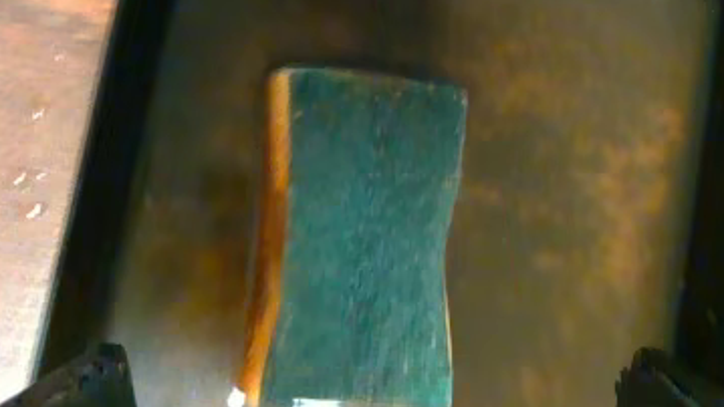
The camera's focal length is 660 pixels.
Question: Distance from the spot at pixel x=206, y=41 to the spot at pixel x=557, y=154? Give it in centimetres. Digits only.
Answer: 11.4

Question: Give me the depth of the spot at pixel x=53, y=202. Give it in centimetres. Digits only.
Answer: 18.7

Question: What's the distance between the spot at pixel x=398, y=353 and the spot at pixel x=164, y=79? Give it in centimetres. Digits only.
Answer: 10.0

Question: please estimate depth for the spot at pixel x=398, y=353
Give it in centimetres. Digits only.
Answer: 17.0

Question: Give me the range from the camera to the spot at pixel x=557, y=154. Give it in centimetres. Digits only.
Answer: 20.8

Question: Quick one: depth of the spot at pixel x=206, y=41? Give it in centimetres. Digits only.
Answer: 18.9

